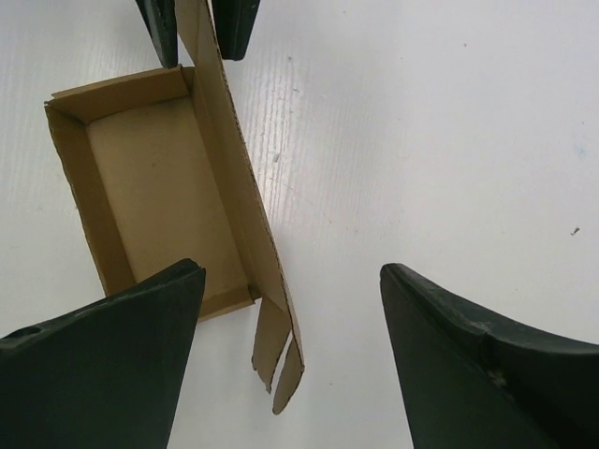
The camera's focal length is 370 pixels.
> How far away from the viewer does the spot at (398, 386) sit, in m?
0.360
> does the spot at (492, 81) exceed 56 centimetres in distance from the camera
no
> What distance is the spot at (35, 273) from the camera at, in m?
0.298
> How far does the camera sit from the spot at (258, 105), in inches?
12.6
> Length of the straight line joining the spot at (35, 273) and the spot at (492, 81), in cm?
44.7
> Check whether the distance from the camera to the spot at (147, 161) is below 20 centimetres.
no
